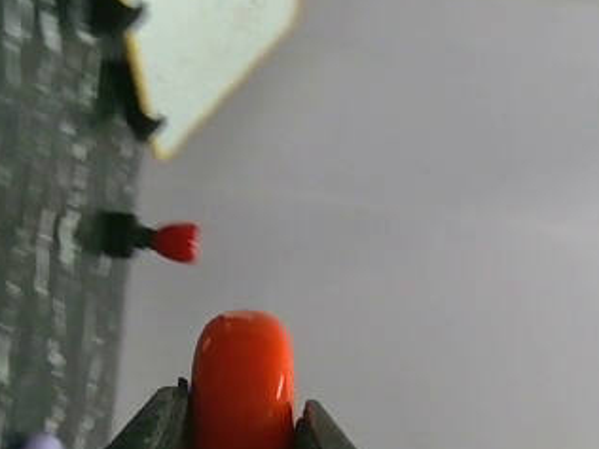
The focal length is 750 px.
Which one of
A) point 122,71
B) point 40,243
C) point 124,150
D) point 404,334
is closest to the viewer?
point 40,243

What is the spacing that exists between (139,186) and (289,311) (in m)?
0.21

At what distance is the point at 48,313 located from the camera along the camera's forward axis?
47.1 centimetres

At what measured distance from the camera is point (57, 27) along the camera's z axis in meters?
0.44

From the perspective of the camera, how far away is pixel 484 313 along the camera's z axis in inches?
31.04

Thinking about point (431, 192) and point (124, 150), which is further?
point (431, 192)

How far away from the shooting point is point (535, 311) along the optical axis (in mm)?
789

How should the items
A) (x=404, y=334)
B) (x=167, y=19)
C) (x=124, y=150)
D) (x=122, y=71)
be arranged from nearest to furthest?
(x=167, y=19)
(x=122, y=71)
(x=124, y=150)
(x=404, y=334)

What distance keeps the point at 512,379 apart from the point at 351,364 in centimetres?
16.9

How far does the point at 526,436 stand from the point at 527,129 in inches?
12.72

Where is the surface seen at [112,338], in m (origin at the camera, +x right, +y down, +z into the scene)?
(-0.178, 0.108, 0.694)

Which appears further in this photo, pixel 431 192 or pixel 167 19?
pixel 431 192

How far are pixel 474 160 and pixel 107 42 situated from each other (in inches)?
16.28

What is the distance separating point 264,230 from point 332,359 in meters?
0.15

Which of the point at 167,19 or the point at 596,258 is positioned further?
the point at 596,258

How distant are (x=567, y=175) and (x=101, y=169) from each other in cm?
49.1

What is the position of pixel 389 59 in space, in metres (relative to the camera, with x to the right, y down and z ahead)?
(0.094, -0.173, 0.824)

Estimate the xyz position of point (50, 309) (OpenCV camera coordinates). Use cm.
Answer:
(-16.4, 5.6, 47.6)

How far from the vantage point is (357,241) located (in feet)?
2.61

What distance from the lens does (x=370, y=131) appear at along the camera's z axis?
2.667ft

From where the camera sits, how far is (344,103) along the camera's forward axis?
0.82 metres

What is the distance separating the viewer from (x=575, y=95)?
82.3 centimetres

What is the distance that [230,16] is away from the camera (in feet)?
2.11
